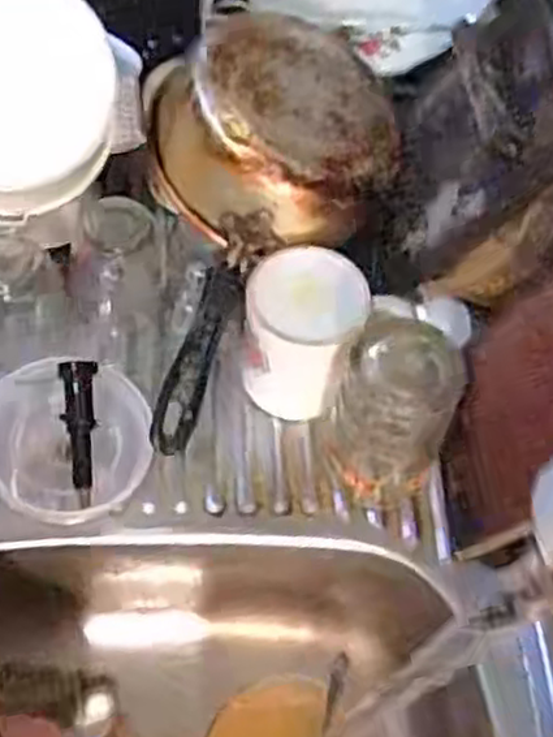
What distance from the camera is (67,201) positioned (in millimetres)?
647

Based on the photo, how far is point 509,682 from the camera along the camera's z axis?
1.940 ft

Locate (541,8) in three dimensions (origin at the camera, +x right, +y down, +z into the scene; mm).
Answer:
(205, -280, 721)

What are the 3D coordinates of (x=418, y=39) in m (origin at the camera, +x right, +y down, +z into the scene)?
(0.113, -0.266, 0.741)

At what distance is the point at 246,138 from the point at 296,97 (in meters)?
0.056

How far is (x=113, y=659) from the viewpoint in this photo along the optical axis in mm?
677

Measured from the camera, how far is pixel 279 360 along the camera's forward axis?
614 millimetres

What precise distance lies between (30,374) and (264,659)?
0.279 m

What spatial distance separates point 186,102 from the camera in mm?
600

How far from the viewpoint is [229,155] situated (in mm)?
585

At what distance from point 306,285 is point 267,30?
18.7 cm

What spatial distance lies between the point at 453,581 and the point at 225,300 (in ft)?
0.800

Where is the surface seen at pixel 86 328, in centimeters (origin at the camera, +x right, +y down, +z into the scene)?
(-14.5, -3.0, 67.7)

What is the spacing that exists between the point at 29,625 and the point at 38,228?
12.48 inches

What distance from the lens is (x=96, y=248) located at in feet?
2.048

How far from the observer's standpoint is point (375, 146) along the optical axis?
616 millimetres

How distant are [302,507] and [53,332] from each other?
228 millimetres

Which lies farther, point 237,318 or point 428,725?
point 428,725

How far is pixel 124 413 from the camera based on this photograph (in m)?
0.625
